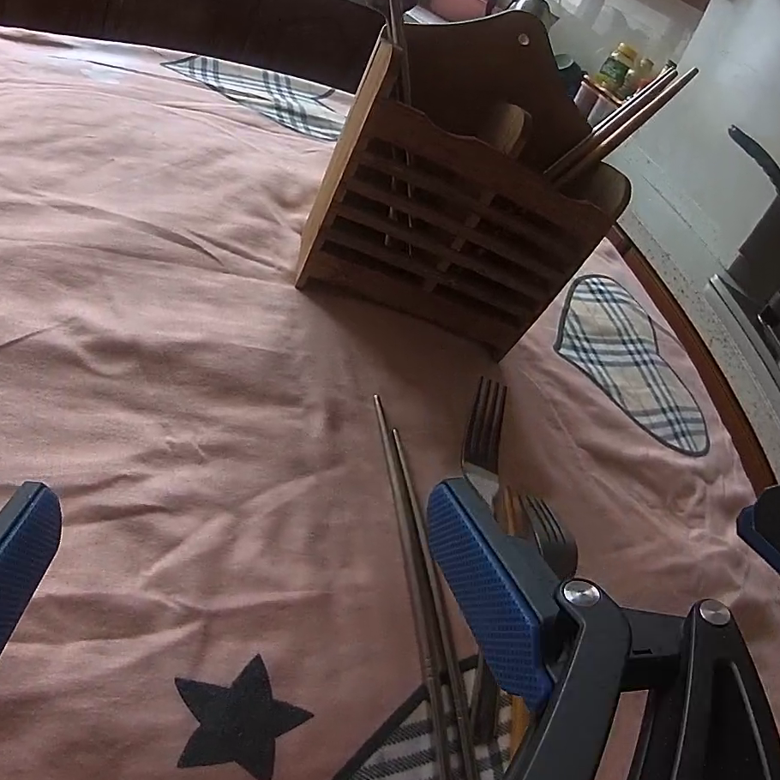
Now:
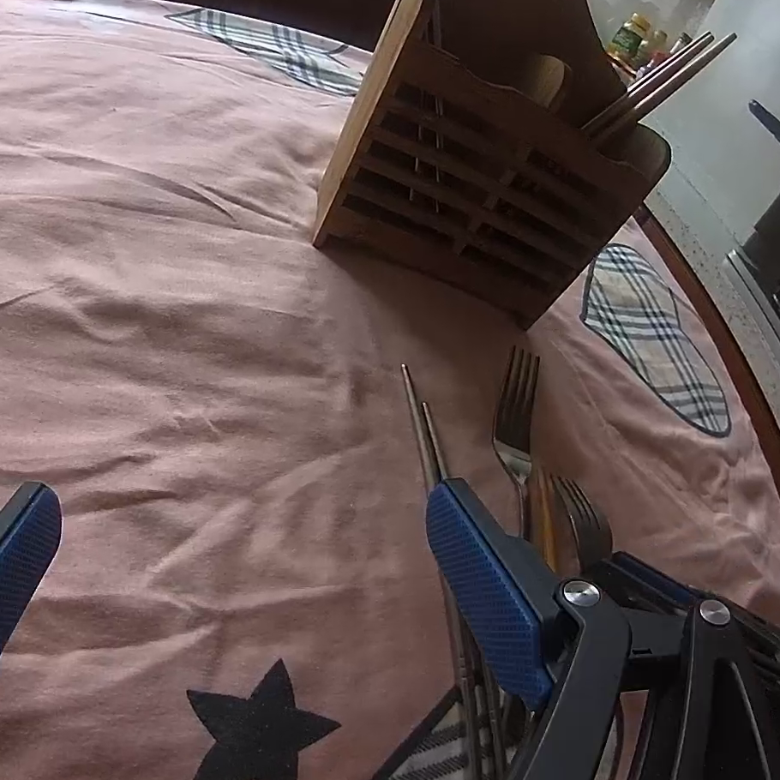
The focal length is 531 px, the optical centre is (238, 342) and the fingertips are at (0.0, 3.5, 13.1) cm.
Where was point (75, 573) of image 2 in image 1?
[77, 574]
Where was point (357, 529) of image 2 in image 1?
[330, 541]
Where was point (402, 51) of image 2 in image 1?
[372, 109]
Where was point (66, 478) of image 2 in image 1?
[70, 493]
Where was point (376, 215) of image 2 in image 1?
[353, 259]
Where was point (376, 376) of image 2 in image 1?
[350, 406]
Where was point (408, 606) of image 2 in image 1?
[377, 611]
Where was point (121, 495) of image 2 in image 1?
[119, 508]
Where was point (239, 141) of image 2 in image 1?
[228, 189]
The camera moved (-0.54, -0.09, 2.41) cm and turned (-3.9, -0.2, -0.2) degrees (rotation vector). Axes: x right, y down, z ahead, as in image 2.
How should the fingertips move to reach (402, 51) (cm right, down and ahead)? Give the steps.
Same point in image 1: (372, 109)
Lens distortion: too large to triangulate
Estimated depth ~ 18.2 cm
Right of the camera ~ 6.6 cm
Down from the camera ~ -11.6 cm
Offset = (right, down, depth) - fingertips = (6.6, -11.6, 18.2) - (0.0, 3.5, 13.1) = (6.6, -15.1, 5.1) cm
Is that point where the fingertips would close? no
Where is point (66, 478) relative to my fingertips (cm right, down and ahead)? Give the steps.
Same point in image 1: (70, 493)
Lens distortion: too large to triangulate
Estimated depth ~ 14.9 cm
Right of the camera ~ -5.1 cm
Down from the camera ~ 4.1 cm
Offset = (right, down, depth) - fingertips = (-5.1, 4.1, 14.9) - (0.0, 3.5, 13.1) = (-5.1, 0.6, 1.8) cm
Is that point where the fingertips would close? no
